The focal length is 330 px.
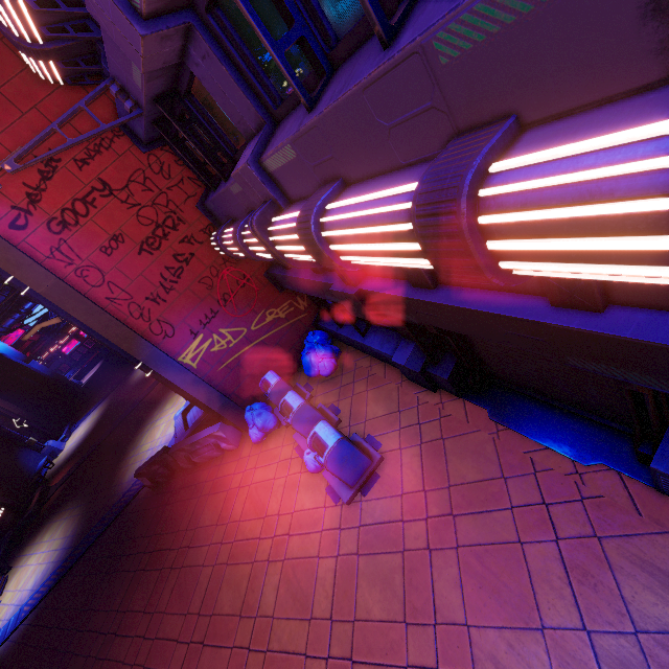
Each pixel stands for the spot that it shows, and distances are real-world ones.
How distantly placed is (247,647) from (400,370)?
19.2 feet

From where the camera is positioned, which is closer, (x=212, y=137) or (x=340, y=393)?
(x=212, y=137)

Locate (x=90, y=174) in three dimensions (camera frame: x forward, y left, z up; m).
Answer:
(7.47, 5.45, 3.58)

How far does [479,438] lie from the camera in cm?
579

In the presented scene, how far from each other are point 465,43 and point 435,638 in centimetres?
615

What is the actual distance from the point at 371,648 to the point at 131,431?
16.8 meters

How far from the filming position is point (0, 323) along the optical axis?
18.8 metres

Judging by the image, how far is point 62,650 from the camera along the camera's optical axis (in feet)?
29.8

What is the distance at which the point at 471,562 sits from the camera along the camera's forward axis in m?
4.70

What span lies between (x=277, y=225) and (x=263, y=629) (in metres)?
6.88

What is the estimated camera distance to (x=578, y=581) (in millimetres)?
3943

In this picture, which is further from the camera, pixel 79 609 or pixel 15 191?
pixel 79 609

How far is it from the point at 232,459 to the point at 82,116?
30.2ft

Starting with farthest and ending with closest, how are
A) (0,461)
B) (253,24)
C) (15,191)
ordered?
(0,461) > (15,191) > (253,24)

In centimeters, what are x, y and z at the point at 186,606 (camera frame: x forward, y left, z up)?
(739, 327, -602)

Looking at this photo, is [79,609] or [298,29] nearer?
[298,29]

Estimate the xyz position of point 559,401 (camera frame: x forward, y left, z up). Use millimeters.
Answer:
(5203, -3504, -1049)

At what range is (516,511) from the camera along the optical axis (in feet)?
15.6

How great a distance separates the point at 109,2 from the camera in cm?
344

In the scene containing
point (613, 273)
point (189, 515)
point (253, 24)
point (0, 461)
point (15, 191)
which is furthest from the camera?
point (0, 461)

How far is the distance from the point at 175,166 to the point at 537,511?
395 inches

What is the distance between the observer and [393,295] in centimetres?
478

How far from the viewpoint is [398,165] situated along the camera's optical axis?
266 cm
